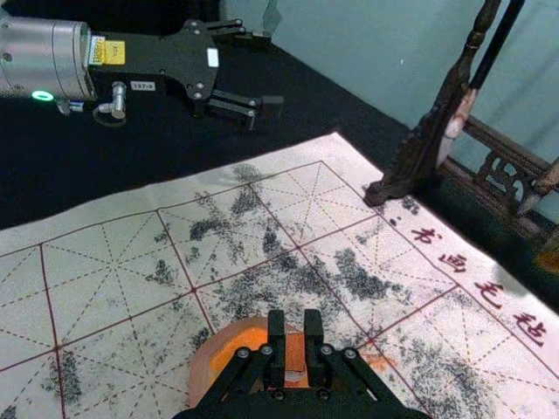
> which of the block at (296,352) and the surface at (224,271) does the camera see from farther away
surface at (224,271)
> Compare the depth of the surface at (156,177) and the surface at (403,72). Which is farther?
surface at (403,72)
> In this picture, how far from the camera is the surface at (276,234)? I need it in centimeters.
31.8
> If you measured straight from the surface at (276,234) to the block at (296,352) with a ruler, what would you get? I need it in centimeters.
16.9
